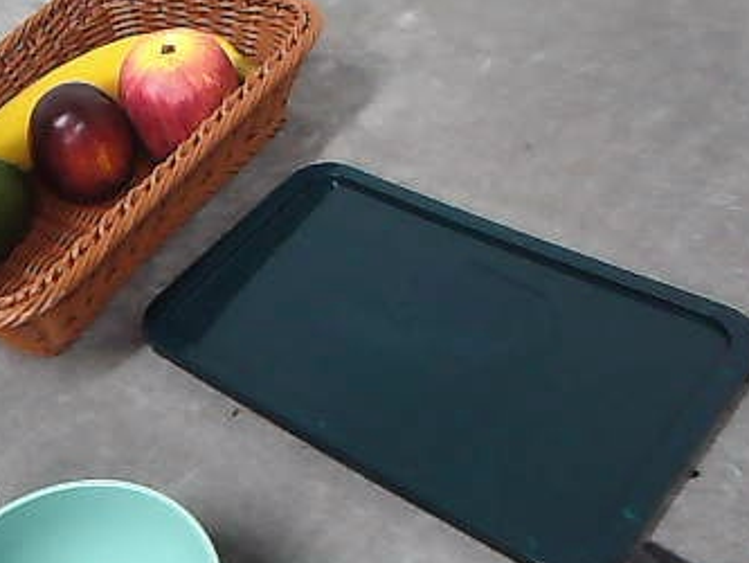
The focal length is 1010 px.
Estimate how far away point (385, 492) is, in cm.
44.2
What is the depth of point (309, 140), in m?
0.623
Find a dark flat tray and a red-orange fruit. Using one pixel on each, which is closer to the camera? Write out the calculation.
Dark flat tray: pixel (453, 363), depth ≈ 47.9 cm
Red-orange fruit: pixel (176, 88), depth ≈ 56.8 cm
Comparison: 47.9 < 56.8
Closer to the camera: dark flat tray
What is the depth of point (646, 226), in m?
0.521
